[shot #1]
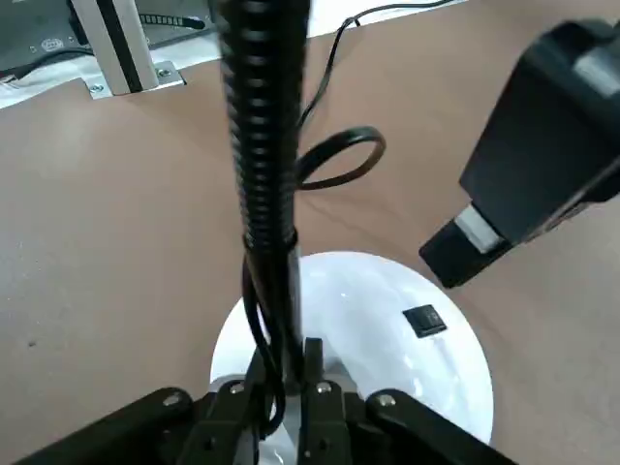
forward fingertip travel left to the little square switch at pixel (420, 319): 45 mm
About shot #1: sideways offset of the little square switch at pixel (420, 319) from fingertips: 66 mm right
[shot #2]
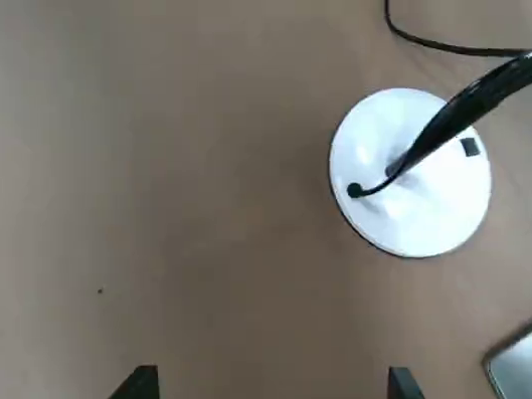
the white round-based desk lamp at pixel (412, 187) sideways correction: 99 mm right
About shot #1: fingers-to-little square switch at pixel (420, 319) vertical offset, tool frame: 2 mm up
